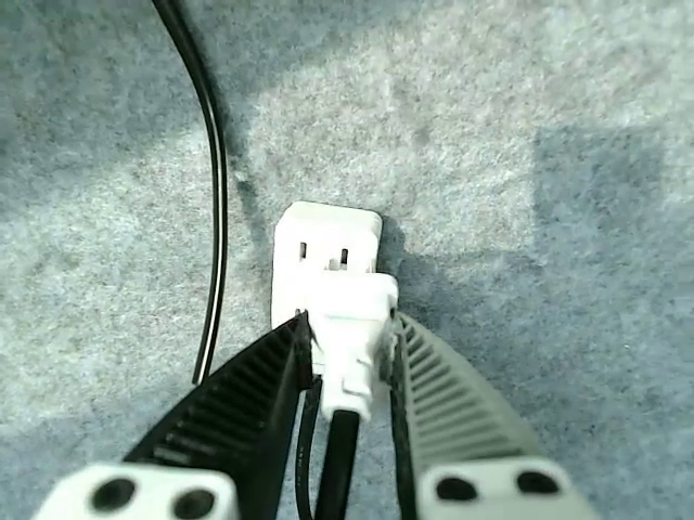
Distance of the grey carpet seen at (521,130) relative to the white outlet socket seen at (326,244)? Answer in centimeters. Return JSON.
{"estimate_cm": 6.6}

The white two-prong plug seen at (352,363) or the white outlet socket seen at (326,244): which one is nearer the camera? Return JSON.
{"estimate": "white two-prong plug"}

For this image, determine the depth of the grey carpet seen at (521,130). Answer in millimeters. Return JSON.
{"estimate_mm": 143}

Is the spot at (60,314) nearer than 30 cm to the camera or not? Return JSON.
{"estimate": true}

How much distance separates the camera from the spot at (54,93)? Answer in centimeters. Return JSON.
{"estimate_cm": 14.2}

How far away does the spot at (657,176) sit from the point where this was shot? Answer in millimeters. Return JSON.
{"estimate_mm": 148}

